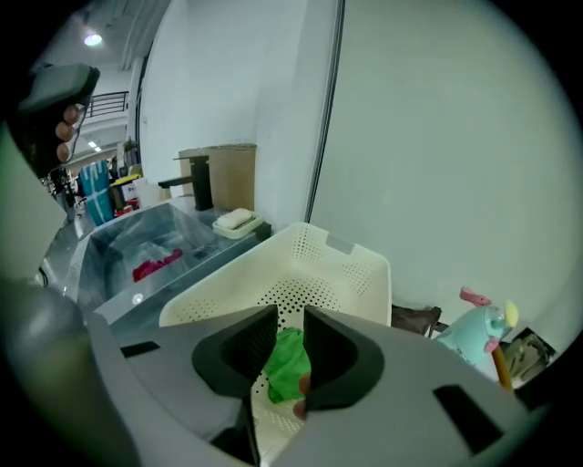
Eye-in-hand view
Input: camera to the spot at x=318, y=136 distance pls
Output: roughly 41.4 cm
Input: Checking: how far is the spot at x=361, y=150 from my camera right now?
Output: roughly 38.6 cm
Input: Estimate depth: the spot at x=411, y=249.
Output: roughly 42.6 cm
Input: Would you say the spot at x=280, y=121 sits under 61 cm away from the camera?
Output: yes
